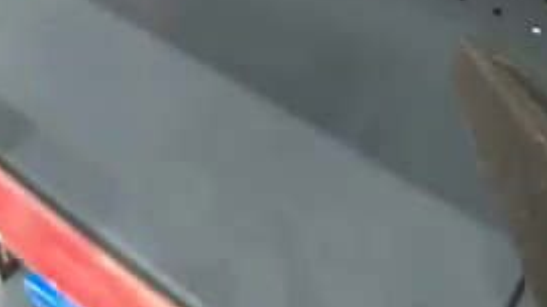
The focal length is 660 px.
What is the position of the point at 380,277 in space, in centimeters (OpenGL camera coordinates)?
(5.1, -6.1, -35.4)

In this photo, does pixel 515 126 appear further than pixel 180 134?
No

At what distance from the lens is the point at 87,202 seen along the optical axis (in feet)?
1.18

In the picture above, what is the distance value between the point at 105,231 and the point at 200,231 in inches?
1.99

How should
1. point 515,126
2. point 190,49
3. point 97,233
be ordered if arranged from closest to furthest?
point 515,126 → point 97,233 → point 190,49

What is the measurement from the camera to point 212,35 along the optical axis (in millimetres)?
432

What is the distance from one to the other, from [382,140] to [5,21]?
257mm

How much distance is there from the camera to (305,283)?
34.9cm

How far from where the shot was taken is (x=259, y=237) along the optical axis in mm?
359

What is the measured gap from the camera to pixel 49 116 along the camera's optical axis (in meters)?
0.39

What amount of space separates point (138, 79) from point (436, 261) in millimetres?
197

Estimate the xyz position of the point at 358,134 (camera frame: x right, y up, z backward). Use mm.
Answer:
(47, 12, -400)

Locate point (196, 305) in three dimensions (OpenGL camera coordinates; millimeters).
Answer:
(-39, -75, -336)

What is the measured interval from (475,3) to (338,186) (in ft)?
0.59

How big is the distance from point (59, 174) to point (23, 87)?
0.229 ft

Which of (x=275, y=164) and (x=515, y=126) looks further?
(x=275, y=164)

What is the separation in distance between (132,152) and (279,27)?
0.445 ft

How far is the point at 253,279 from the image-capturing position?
1.135ft

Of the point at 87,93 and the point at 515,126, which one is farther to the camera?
the point at 87,93

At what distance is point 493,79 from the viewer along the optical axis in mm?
114

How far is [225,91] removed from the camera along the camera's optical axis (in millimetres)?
408

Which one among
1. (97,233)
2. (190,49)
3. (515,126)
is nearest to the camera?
(515,126)

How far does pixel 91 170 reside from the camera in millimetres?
369
